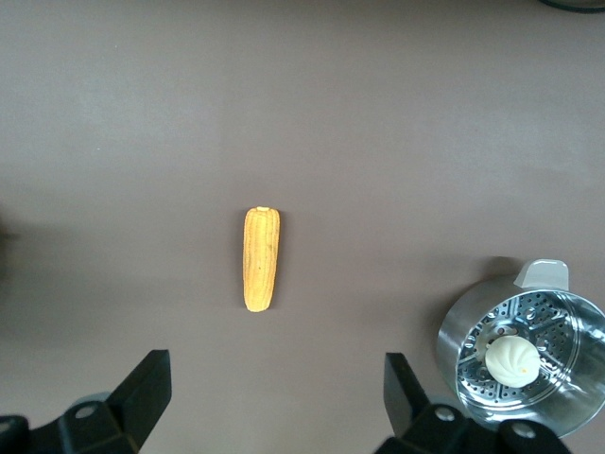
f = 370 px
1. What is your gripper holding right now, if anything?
Your gripper isn't holding anything.
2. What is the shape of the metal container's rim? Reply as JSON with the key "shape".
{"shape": "round"}
3. What's the z-distance of the white bun @ (x=511, y=359) from the camera (meters)?
From the viewpoint of this photo, the white bun @ (x=511, y=359) is 0.556 meters away.
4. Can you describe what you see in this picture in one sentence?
A yellow ear of corn lies on a plain grey surface, with a round metal container with a perforated bottom holding a white bun-like object at the lower right and two black gripper fingers at the bottom edge.
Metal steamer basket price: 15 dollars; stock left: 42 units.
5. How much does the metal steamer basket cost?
15 dollars
